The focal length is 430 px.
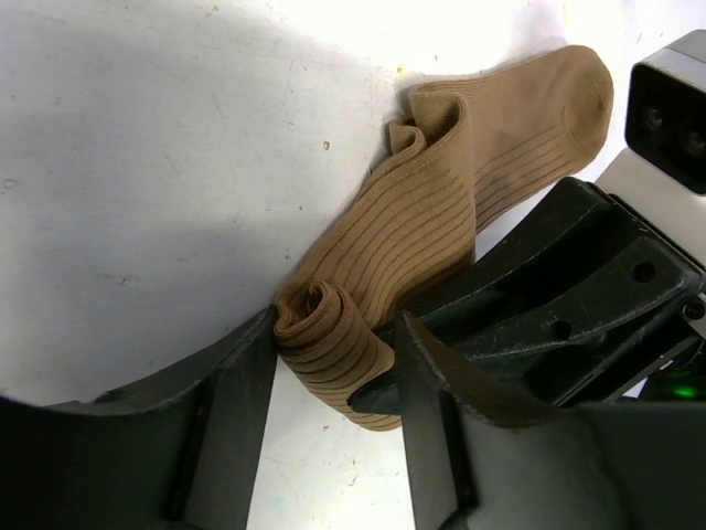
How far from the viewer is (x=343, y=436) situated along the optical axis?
0.21 meters

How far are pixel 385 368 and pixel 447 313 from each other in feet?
0.11

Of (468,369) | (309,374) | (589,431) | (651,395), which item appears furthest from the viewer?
(651,395)

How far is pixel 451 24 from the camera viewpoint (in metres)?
0.17

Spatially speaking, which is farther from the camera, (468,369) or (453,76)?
(453,76)

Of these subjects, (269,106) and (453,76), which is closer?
(269,106)

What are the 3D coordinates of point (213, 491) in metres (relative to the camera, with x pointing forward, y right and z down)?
(0.084, -0.027, 0.044)

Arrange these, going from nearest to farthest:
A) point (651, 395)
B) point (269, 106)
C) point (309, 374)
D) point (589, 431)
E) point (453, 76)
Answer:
point (589, 431) < point (269, 106) < point (309, 374) < point (453, 76) < point (651, 395)

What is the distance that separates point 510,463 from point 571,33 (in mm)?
279

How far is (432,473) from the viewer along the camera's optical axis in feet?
0.26

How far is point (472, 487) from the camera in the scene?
6.1 cm

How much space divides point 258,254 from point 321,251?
0.082 ft

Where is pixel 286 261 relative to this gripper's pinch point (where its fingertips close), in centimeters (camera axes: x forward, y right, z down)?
(0.1, -1.7, -2.0)

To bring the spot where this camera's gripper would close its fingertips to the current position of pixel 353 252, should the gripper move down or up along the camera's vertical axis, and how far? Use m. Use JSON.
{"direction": "up", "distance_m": 0.024}

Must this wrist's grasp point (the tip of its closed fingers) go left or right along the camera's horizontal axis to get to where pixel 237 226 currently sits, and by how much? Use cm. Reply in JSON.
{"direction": "left", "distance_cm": 2.9}

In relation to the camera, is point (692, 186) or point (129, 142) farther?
point (692, 186)

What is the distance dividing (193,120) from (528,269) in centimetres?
13.2

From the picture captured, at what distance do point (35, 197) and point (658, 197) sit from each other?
0.653ft

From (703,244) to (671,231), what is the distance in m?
0.01

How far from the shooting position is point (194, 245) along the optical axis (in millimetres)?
124

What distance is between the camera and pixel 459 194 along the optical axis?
0.17m

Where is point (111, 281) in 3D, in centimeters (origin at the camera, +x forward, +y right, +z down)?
(11.0, -6.2, 0.3)

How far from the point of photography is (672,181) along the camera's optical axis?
16.1 cm

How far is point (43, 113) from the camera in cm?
8.9

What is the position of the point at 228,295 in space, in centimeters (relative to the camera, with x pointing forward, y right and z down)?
(13.8, -3.9, 0.9)

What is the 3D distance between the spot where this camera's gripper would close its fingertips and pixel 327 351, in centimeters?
1.1

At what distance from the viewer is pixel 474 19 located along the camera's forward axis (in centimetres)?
18.1
